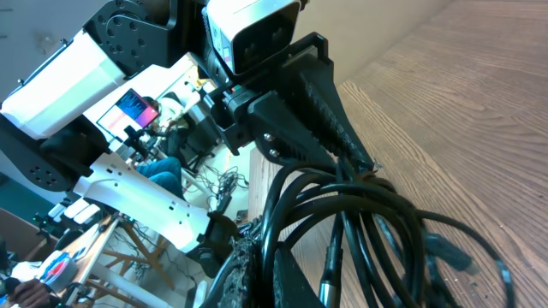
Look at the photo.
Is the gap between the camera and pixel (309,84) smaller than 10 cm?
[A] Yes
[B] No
B

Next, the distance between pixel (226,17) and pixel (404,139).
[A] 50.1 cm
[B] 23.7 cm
A

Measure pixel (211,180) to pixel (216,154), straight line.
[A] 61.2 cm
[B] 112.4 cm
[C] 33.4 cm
A

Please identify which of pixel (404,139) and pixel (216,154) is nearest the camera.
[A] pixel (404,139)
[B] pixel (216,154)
A

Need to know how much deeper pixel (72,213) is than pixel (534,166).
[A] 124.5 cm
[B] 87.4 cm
A

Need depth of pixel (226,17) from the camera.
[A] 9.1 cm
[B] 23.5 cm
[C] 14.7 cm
C

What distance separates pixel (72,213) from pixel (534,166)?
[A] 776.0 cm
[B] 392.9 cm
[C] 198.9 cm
C

